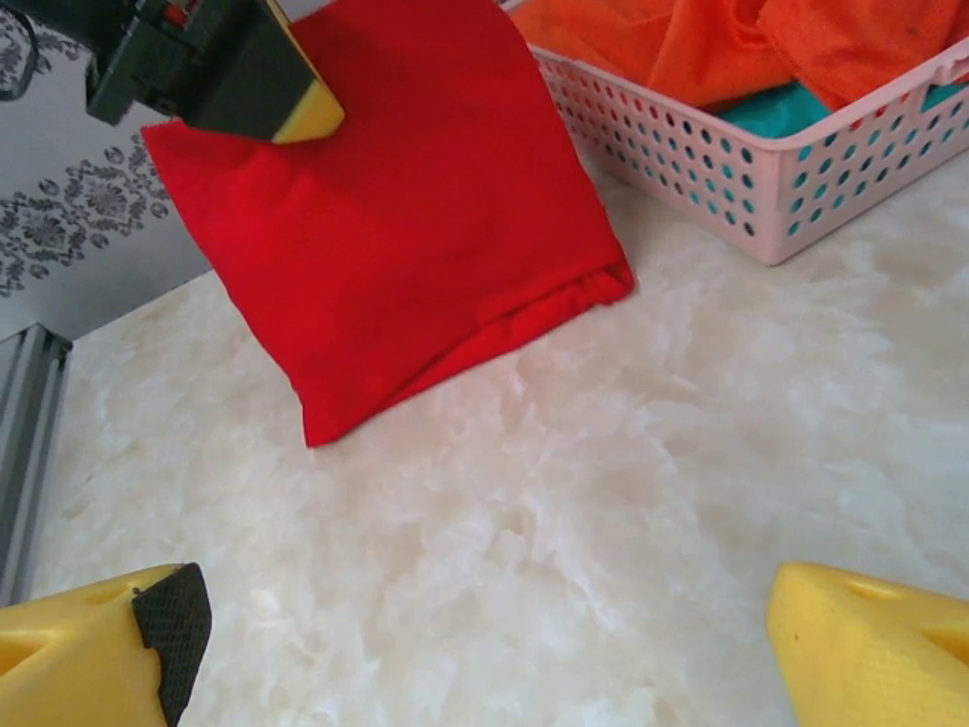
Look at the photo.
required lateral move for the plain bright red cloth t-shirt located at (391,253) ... Left.
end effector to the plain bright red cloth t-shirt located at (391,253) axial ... 23.4 centimetres.
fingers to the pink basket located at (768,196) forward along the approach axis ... 22.6 centimetres.
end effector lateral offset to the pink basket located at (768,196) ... Right: 13.8 centimetres.
